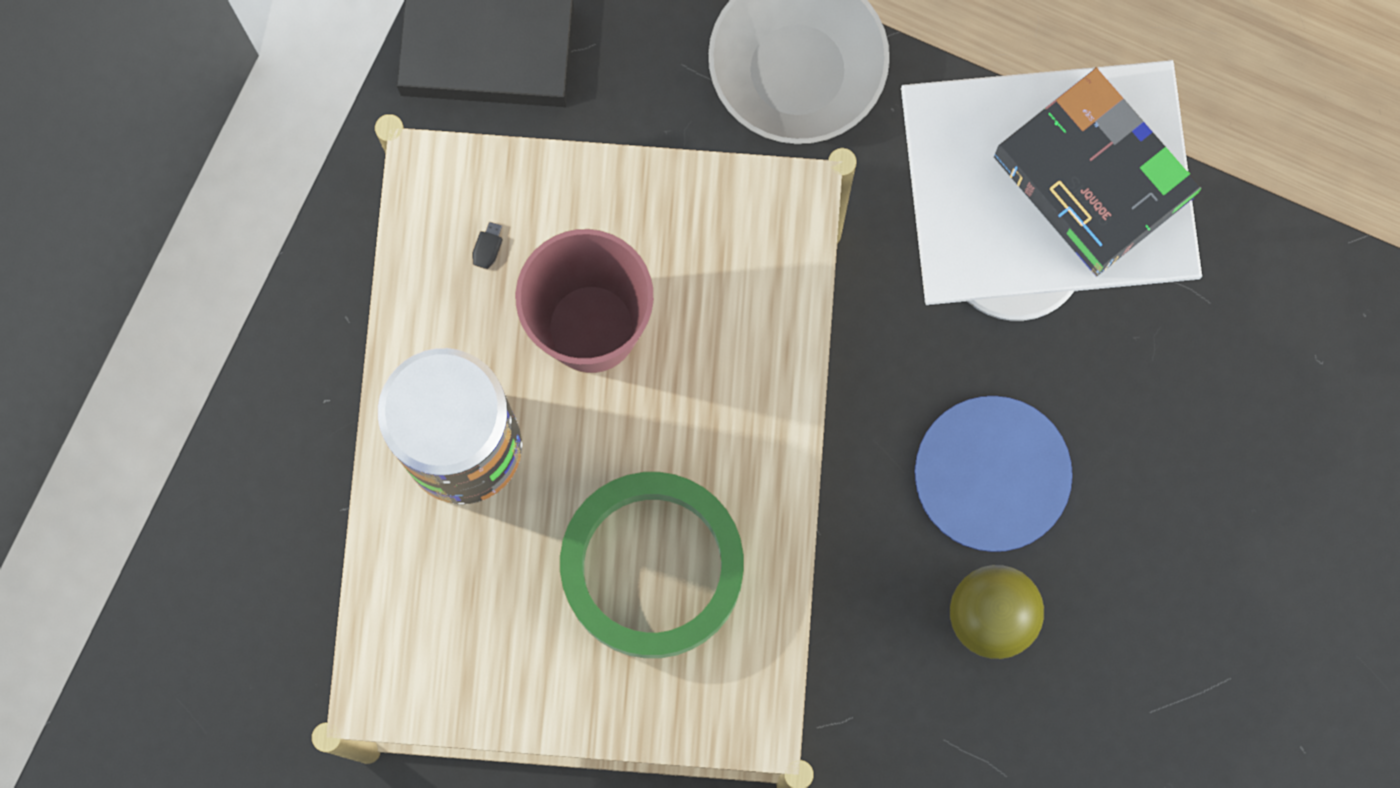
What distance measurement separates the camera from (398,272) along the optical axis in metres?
1.479

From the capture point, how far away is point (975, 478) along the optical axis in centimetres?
163.2

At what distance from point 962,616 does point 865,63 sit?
1.184 ft

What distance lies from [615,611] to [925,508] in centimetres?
26.6

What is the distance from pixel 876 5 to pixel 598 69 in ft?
2.099

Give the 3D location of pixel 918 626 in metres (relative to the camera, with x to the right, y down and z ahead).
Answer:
(0.135, 0.144, 1.619)

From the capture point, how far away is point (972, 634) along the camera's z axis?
1573mm

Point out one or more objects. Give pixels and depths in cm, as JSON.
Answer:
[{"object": "ball", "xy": [996, 612], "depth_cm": 156.4}, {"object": "coaster", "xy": [993, 474], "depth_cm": 163.2}]

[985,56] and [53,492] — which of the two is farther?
[53,492]

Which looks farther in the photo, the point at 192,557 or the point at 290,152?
the point at 290,152

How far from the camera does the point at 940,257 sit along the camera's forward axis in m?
1.477

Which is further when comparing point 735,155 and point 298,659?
point 298,659

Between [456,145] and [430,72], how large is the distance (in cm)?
18.0

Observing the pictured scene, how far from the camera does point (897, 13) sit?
2267 mm

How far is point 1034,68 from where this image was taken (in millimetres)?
2247

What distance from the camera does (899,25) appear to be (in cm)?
229.4

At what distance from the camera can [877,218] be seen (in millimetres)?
1665

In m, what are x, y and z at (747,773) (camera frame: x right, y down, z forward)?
(0.029, 0.231, 1.591)
